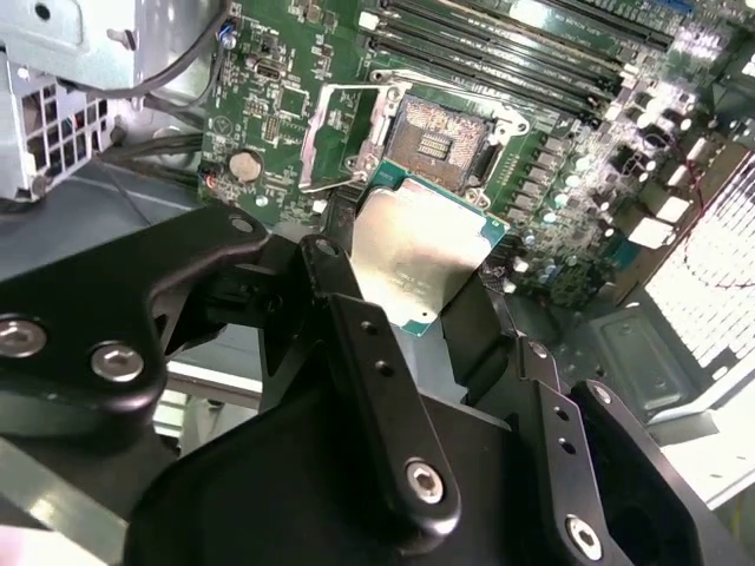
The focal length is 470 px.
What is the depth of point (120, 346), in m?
0.064
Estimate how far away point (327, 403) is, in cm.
7.8
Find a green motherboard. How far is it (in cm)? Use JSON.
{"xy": [555, 112], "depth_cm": 28.5}
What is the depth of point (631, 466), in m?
0.097
